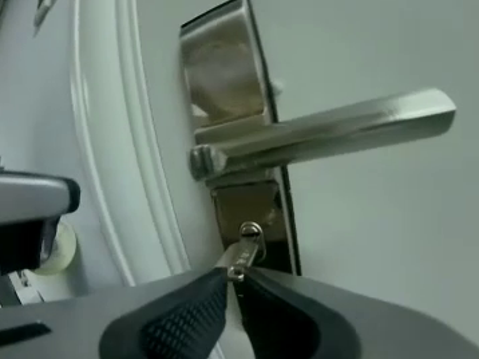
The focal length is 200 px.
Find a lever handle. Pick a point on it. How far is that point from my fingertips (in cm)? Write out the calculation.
Where the fingertips would meet: pixel (218, 263), depth ≈ 10.7 cm
Lever handle: pixel (380, 122), depth ≈ 6.7 cm
Forward = object depth - fingertip depth = 6.7 - 10.7 = -4.0 cm
Right of the fingertips ≈ 6.5 cm
Down from the fingertips ≈ -7.0 cm
Straight-line distance = √(forward² + right² + down²) = √((-4.0)² + 6.5² + (-7.0)²) = 10.4 cm
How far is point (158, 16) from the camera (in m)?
0.182
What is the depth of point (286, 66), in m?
0.140
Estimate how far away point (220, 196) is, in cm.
17.4
